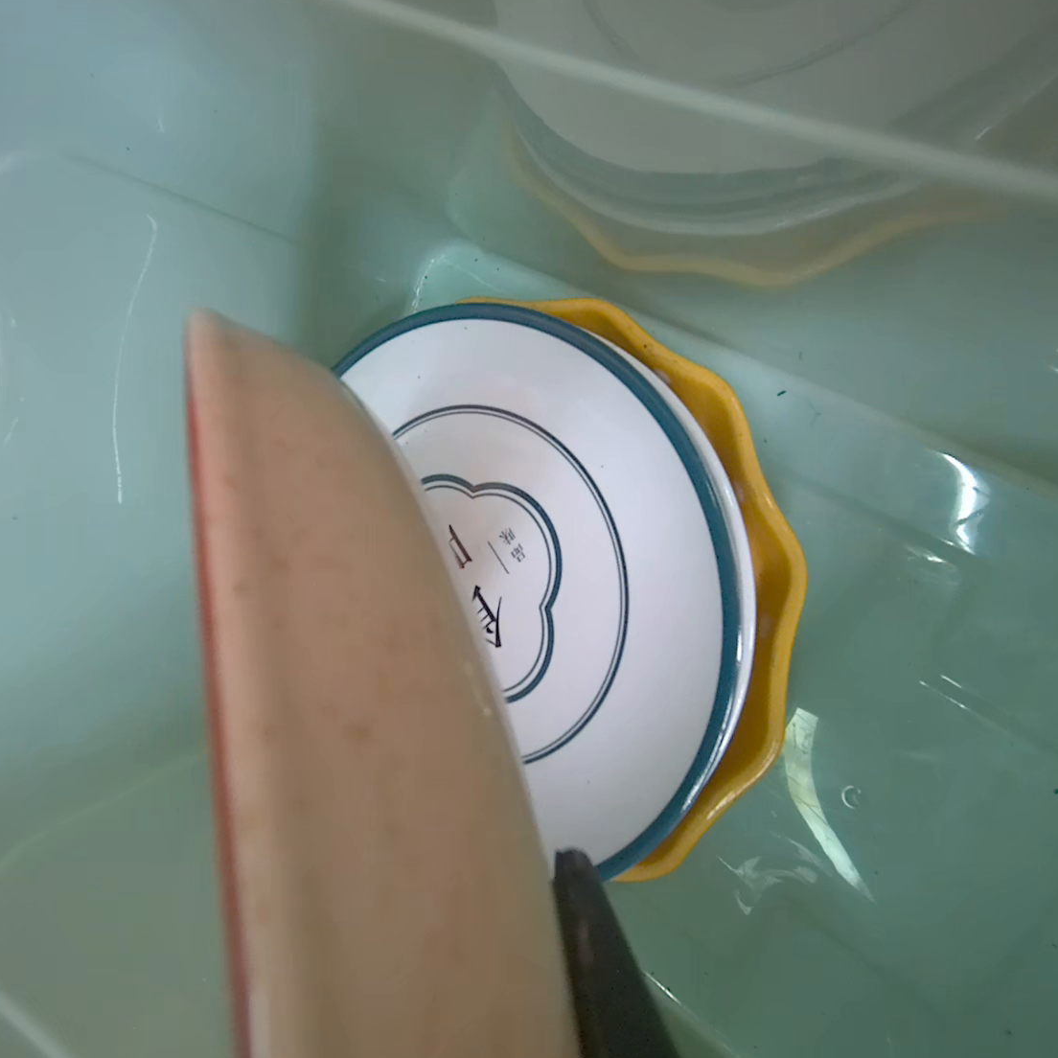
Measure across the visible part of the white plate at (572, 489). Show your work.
Real size ~ 14.9 cm
Edges: (480, 305), (694, 795)
Size in the image = sqrt((694 - 480)**2 + (795 - 305)**2) = 535 px
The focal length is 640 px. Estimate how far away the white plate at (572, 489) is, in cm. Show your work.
Distance = focal length * real size / size in the image = 640 * 14.9 / 535 = 17.8 cm
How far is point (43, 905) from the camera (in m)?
0.183
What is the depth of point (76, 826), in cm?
20.6
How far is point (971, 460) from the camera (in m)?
0.182
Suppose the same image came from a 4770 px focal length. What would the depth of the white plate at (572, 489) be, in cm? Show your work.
Distance = focal length * real size / size in the image = 4770 * 14.9 / 535 = 132.8 cm
